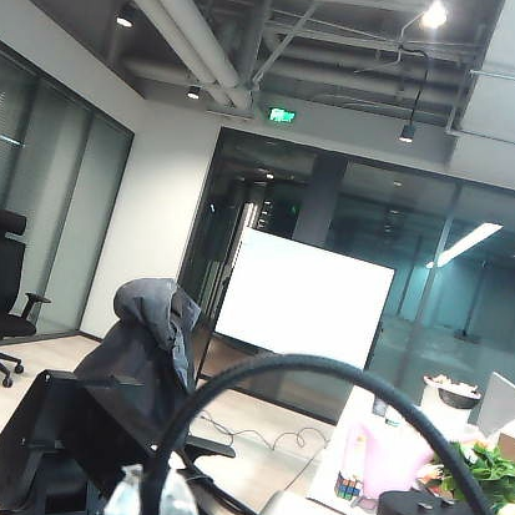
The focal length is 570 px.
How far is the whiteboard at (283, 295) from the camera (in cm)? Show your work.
Physical size ≈ 80.1 cm
Edge pixels: (230, 281), (376, 322)
Size in the image = √((376 − 230)² + (322 − 281)²) = 152 px
Distance from the camera = focal length × physical size / size in the image = 570 × 80.1 / 152 = 300.4 cm
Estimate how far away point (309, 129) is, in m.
4.634
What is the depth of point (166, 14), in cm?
325.1
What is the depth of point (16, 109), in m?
3.670
